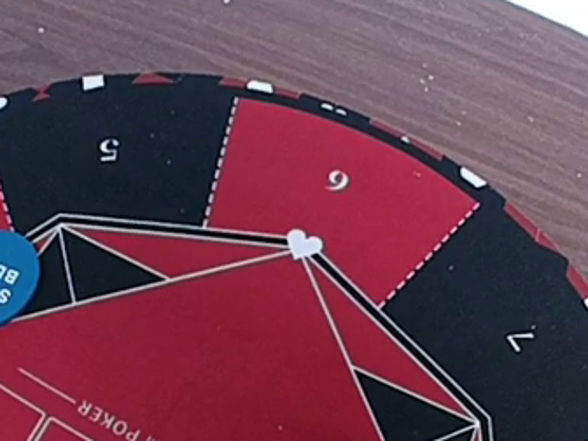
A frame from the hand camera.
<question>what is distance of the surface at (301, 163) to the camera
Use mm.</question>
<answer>Maybe 301 mm.</answer>
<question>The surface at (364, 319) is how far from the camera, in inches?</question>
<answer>Roughly 10 in.</answer>
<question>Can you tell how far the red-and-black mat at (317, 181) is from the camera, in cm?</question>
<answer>Estimated at 30 cm.</answer>
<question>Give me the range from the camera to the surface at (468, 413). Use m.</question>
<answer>I'd say 0.23 m.</answer>
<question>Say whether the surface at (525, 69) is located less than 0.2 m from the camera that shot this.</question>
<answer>No</answer>
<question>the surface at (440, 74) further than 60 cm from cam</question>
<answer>No</answer>
